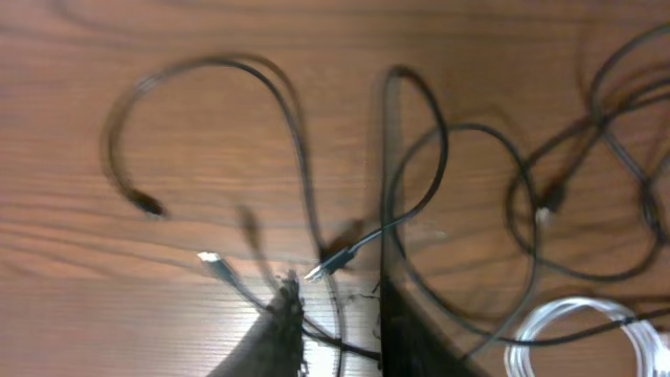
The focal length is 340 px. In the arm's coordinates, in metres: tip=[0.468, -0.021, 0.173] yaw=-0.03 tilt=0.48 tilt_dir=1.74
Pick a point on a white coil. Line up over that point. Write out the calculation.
White coil: at (641, 331)
Going straight down, the gripper lands at: (354, 240)
Gap right in the image ≈ 0.213 m
Gap up in the image ≈ -0.064 m
Image right, in the arm's axes = (cos(yaw), sin(yaw)) = (cos(-0.03), sin(-0.03)) = (1.000, -0.030)
Image up, in the arm's axes = (-sin(yaw), cos(yaw)) = (0.030, 1.000)
Move = gap right · image right + gap up · image up = 0.213 · (1.000, -0.030) + (-0.064) · (0.030, 1.000) = (0.211, -0.070) m
New position = tip + move = (0.468, -0.021) + (0.211, -0.070) = (0.679, -0.091) m
Length of the move = √(0.211² + (-0.070)²) = 0.222 m
Lined up to begin with (within 0.02 m)? 0.222 ≥ 0.02, so no
